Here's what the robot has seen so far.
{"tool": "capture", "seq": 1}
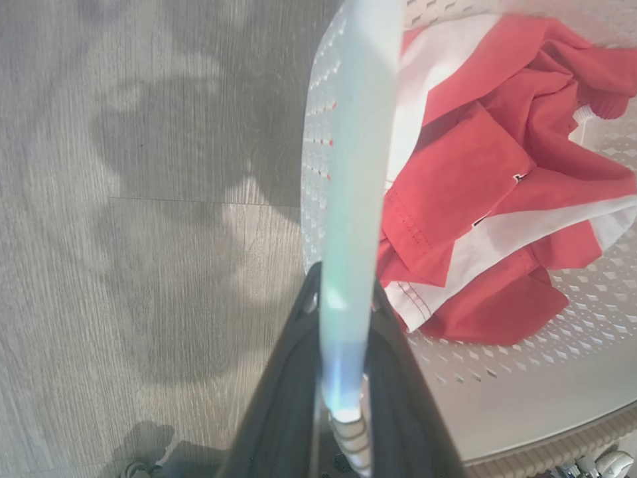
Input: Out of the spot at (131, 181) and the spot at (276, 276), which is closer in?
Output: spot at (131, 181)
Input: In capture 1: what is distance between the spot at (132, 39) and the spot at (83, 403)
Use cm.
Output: 35.3
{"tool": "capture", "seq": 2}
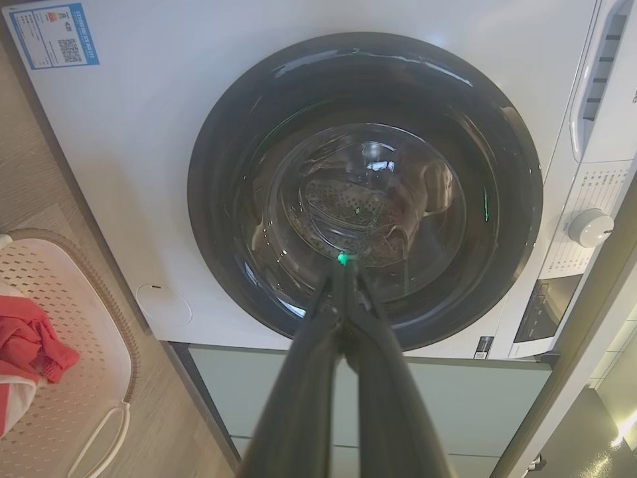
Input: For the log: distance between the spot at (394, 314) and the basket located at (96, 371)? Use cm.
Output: 45.7
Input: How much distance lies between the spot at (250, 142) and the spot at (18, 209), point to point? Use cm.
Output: 32.8
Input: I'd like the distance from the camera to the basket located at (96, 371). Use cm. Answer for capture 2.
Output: 50.1
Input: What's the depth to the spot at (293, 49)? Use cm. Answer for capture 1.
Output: 27.8
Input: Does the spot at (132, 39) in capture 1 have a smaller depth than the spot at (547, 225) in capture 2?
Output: Yes.
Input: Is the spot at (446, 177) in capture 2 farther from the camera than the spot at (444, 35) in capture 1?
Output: Yes.
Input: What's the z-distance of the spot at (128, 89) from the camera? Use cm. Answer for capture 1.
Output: 26.5
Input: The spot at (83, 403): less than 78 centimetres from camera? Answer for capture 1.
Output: Yes.
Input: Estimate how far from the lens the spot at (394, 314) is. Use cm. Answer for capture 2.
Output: 54.2
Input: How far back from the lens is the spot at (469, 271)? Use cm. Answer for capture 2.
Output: 48.3
